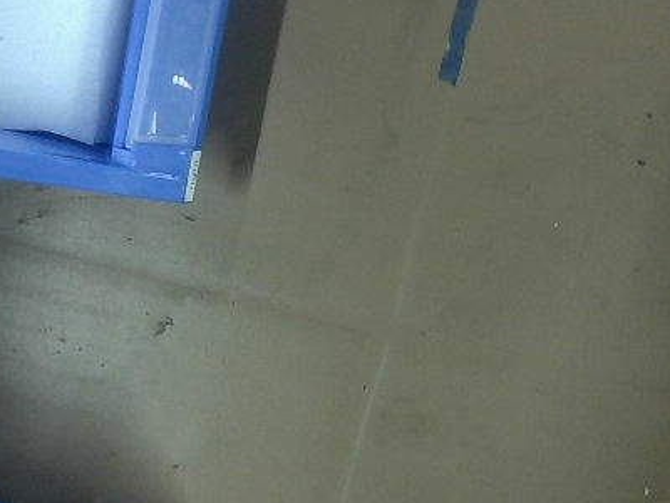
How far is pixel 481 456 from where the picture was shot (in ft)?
1.41

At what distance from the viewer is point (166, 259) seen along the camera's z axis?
0.42 metres

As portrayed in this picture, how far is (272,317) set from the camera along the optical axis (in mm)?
426

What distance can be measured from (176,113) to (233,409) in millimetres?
172

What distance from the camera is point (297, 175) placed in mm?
415

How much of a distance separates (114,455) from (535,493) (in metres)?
0.24

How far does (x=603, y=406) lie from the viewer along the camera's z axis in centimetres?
42.3

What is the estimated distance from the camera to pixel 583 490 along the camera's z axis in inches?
16.91

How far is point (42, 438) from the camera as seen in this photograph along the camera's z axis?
1.448 ft

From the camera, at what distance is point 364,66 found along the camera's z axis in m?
0.41

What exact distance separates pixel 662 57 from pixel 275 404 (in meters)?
0.28

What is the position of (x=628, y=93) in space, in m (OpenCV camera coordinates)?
(0.151, -0.081, 0.401)

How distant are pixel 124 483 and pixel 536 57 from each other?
327 millimetres

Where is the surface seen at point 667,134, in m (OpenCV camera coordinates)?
(0.172, -0.060, 0.403)

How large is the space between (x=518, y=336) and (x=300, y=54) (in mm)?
190

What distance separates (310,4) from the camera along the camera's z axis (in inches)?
15.88

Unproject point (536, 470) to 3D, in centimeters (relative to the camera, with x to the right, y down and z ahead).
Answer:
(11.3, 12.3, 42.9)

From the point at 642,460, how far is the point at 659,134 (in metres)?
0.18
